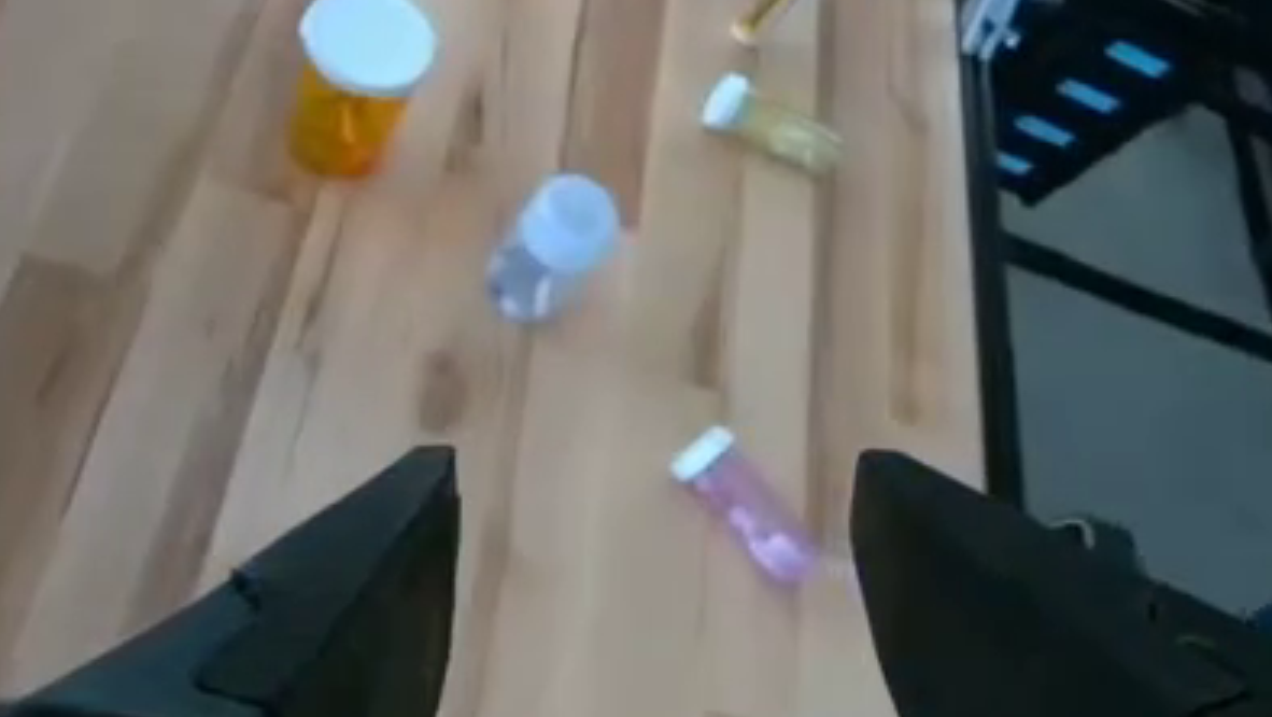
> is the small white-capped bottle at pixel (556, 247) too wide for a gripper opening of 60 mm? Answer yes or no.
No
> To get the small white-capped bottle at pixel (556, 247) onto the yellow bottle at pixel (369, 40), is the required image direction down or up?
Up
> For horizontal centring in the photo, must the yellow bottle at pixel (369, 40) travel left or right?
Right
